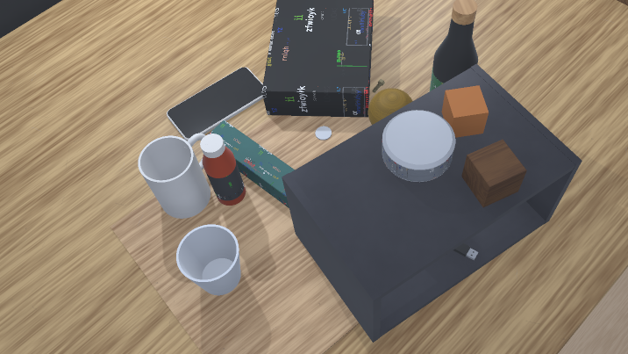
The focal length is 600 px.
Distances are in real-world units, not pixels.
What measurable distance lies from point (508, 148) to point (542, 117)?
30.4cm

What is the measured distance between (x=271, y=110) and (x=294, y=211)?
0.799ft

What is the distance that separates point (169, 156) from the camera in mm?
868

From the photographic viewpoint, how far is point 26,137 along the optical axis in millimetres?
986

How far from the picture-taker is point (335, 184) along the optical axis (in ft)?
2.334

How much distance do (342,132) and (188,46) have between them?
333mm

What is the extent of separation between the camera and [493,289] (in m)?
0.787

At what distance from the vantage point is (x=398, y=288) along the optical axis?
0.786 m

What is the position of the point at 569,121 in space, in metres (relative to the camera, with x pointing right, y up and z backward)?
(0.395, 0.085, -0.917)

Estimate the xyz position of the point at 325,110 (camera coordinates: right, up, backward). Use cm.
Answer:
(1.9, 10.5, -94.3)

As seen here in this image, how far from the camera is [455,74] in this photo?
0.806 m

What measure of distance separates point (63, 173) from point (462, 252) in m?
0.614

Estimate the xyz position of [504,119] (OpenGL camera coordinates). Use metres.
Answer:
(0.237, 0.072, -0.741)

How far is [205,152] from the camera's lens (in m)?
0.782

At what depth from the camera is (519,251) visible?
81.2 cm

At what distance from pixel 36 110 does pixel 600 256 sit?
2.959 feet

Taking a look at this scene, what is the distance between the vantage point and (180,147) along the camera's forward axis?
0.848 meters

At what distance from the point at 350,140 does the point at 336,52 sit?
0.255 meters
